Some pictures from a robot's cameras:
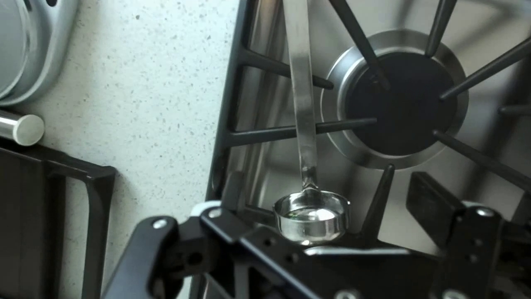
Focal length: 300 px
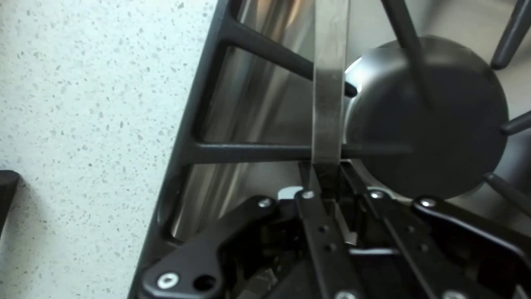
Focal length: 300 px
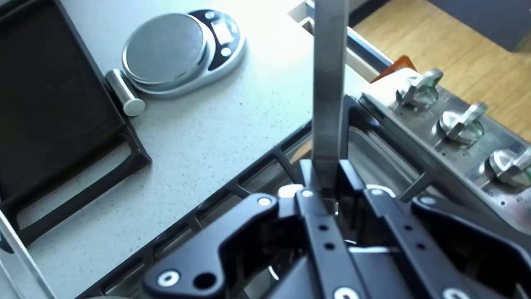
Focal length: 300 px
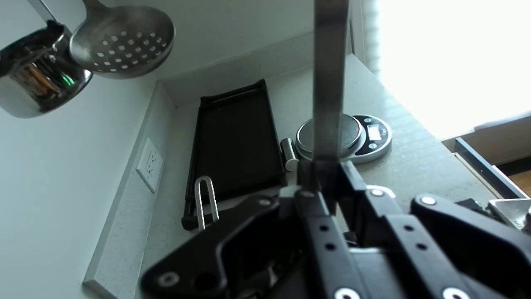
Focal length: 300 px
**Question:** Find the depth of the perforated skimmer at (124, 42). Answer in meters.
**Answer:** About 0.241 m.

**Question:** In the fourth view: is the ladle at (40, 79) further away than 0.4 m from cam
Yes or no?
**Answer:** No.

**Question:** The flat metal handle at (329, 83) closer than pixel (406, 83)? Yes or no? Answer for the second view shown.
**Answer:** Yes.

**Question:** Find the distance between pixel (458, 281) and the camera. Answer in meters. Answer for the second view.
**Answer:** About 0.073 m.

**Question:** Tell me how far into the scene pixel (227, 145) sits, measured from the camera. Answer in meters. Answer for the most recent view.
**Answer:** About 0.766 m.

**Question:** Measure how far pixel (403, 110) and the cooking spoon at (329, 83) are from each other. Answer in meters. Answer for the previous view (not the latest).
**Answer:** About 0.305 m.

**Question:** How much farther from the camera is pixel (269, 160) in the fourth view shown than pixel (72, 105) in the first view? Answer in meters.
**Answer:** 0.340 m.

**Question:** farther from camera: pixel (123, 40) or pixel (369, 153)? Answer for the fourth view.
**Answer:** Pixel (369, 153).

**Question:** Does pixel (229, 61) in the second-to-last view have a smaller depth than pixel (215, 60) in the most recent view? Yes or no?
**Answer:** Yes.

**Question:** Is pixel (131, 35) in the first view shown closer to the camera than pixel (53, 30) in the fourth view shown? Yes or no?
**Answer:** No.

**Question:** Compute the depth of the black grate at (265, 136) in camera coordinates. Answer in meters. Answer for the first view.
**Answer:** About 0.252 m.

